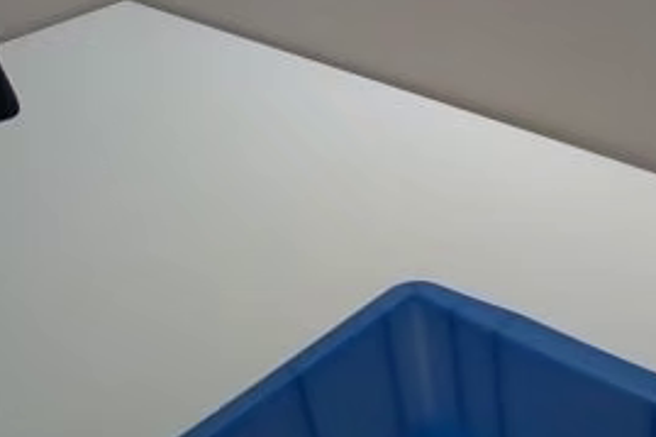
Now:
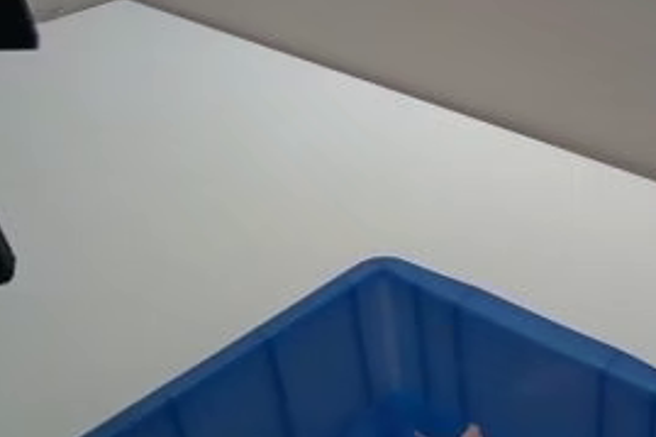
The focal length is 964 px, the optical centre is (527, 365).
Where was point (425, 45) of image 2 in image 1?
[443, 45]
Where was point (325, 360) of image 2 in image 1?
[357, 392]
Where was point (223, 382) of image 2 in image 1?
[252, 422]
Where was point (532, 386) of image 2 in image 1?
[579, 418]
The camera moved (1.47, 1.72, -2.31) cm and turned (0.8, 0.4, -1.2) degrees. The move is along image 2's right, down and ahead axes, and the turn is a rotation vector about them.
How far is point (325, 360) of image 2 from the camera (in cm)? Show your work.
Match in image 1: (357, 392)
Lens distortion: small
With the camera's turn undone = (357, 392) rotated by (-0.8, -0.4, 1.2) degrees = (349, 402)
Disparity in y = 402 - 360 = 42 px
Pixels from centre = 402 - 365 = 37 px
Depth = (focal length * move down - pixels from centre * move ahead) / disparity = (964 * 1.72 - 37 * (-2.31)) / 42 = (1658.08 - (-85.47)) / 42 = 1743.55 / 42 = 41.5 cm
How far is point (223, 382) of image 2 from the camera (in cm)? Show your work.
Match in image 1: (252, 422)
Lens distortion: small
With the camera's turn undone = (252, 422) rotated by (-0.8, -0.4, 1.2) degrees = (243, 430)
Disparity in y = 430 - 382 = 48 px
Pixels from centre = 430 - 365 = 65 px
Depth = (focal length * move down - pixels from centre * move ahead) / disparity = (964 * 1.72 - 65 * (-2.31)) / 48 = (1658.08 - (-150.15)) / 48 = 1808.23 / 48 = 37.7 cm
